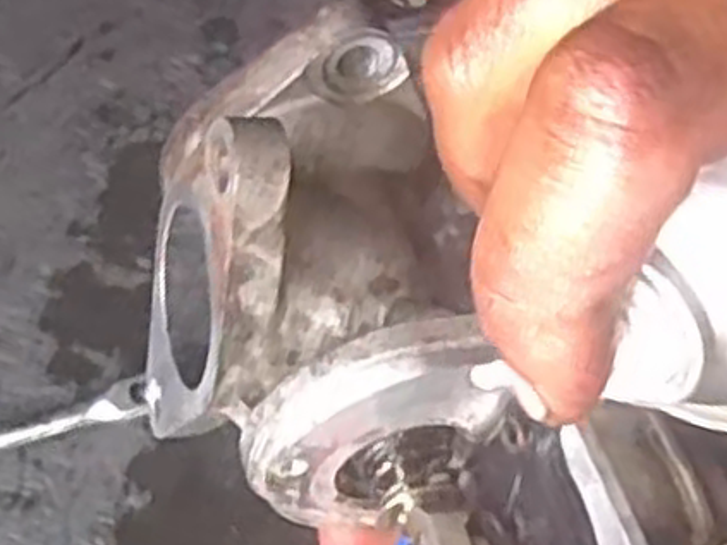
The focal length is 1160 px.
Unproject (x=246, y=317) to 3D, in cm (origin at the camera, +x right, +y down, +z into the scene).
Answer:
(-2.2, 0.8, 21.6)

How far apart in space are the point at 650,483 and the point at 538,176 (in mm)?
89

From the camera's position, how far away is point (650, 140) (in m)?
0.133

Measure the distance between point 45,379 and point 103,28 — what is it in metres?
0.255

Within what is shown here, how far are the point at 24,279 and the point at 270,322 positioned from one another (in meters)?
0.561

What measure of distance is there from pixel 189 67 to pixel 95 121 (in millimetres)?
75

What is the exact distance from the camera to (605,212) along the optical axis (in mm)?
137

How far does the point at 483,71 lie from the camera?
183 millimetres

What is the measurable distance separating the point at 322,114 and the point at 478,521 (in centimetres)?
8.9

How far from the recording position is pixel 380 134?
0.807 ft

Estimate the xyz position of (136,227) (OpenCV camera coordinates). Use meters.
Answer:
(-0.148, -0.029, 0.747)

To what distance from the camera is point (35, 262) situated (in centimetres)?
74.5

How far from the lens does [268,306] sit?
21.8cm

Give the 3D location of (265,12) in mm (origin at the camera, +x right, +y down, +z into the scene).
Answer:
(-70, -184, 818)

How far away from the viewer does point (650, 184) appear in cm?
13.5

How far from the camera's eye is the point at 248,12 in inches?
32.19

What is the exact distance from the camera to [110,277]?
0.741m
